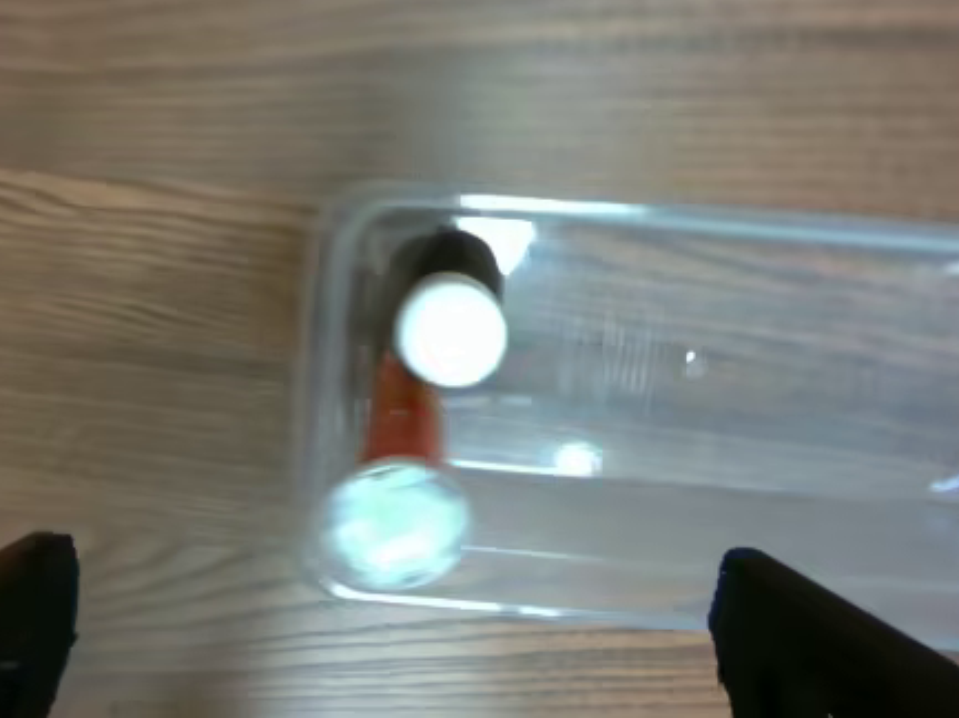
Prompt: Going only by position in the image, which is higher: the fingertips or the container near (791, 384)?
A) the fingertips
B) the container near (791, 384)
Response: B

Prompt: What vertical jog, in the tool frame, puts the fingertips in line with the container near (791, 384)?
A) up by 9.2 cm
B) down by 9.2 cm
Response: B

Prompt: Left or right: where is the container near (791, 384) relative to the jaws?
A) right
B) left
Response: A

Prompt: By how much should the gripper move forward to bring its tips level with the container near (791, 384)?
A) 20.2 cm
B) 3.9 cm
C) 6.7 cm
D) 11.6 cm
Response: A

